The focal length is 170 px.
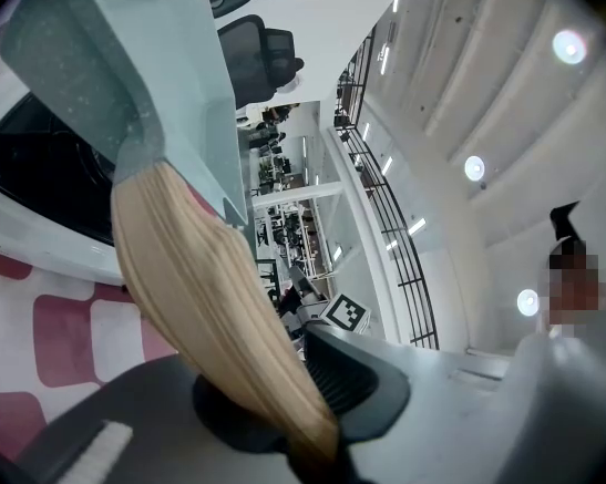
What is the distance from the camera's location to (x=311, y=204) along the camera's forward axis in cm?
462.6

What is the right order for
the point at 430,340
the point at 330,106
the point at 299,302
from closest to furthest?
the point at 299,302
the point at 430,340
the point at 330,106

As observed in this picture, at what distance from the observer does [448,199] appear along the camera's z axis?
4.067 m

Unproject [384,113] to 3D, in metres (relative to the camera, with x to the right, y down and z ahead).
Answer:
(3.238, -5.102, 5.353)

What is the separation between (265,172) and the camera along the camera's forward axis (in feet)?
17.799

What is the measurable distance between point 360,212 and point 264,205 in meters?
2.299

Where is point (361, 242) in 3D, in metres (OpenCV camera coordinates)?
(1.291, -0.005, 3.572)

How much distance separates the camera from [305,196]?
3.974 m

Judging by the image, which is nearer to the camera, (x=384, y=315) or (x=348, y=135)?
(x=384, y=315)

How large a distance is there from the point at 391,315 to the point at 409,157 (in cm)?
497.2

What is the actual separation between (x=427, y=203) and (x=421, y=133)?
102.66 inches

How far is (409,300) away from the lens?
3.315 m

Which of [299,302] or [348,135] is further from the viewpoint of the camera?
[348,135]

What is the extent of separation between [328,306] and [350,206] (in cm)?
383.3

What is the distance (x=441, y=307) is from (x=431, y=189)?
342.5cm

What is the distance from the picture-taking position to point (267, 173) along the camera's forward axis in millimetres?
5395

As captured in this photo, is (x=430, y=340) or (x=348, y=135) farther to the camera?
(x=348, y=135)

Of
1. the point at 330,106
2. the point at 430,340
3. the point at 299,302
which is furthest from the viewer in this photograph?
the point at 330,106

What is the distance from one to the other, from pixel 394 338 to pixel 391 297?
86.4 cm

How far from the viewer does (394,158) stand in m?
5.722

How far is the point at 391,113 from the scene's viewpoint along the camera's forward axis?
5.233 m

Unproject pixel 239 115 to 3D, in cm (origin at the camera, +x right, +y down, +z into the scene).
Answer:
(-116.0, -237.4, 260.3)

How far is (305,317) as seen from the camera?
28.2 centimetres
